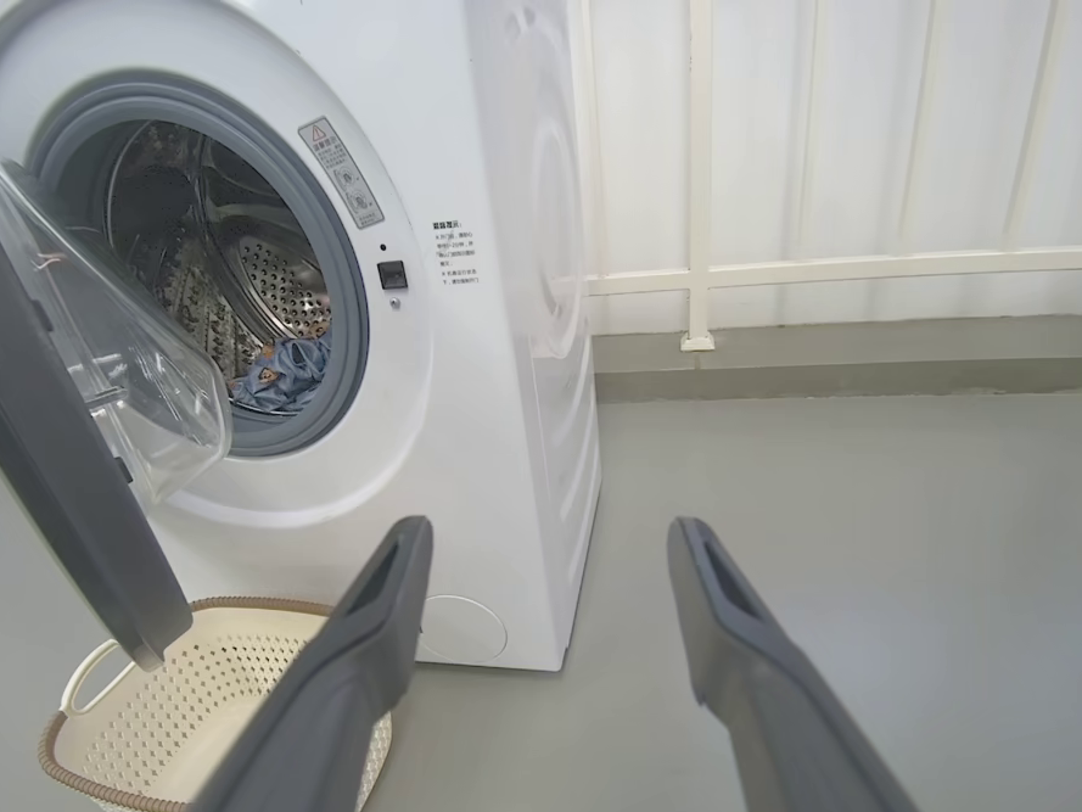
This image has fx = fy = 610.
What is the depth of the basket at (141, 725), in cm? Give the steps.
True span ≈ 21.7 cm
Edges: (90, 796), (235, 598)
Span in the image = sqrt((235 - 90)^2 + (796 - 598)^2) = 245 px
Distance from the camera = focal length * true span / span in the image = 610 * 21.7 / 245 = 54.0 cm
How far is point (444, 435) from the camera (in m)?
0.51
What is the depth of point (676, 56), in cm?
107.2
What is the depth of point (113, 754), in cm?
56.1
